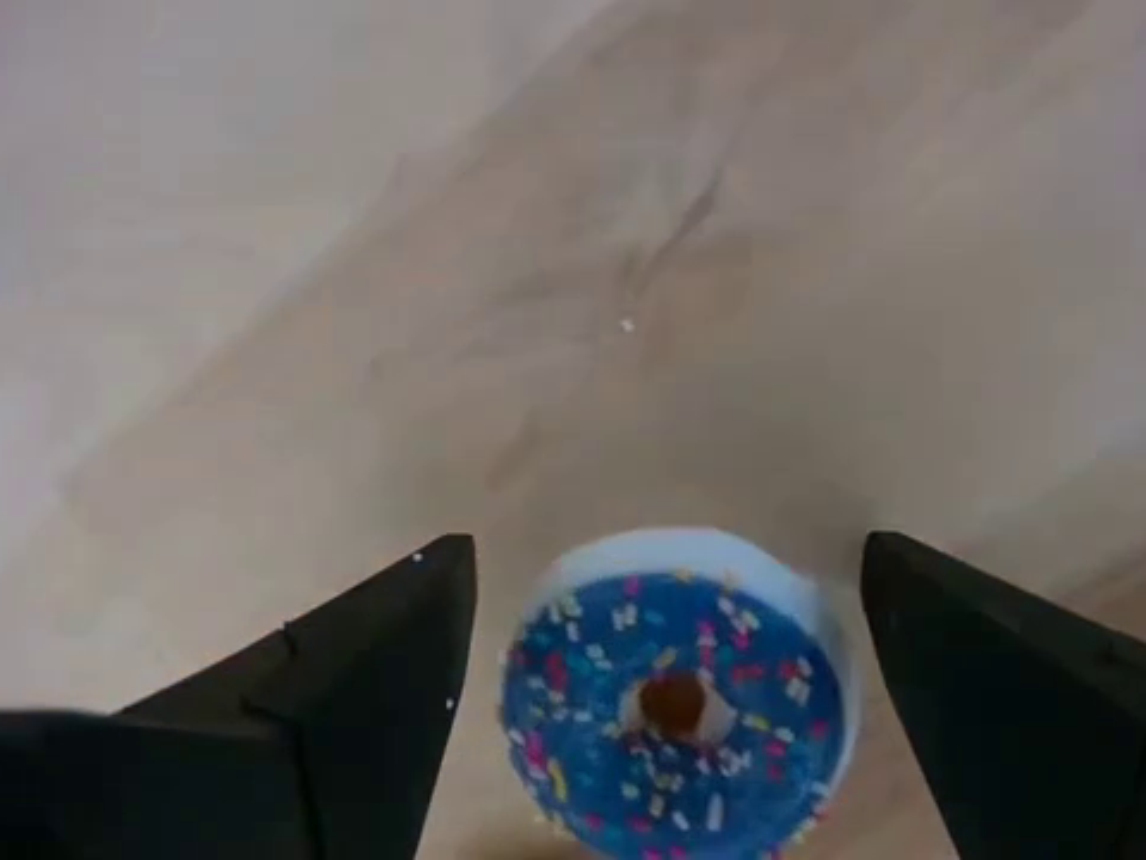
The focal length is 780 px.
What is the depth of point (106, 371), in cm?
11.5
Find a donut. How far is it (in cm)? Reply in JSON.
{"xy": [681, 684], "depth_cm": 9.8}
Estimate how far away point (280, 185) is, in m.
0.11
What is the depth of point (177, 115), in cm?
10.6
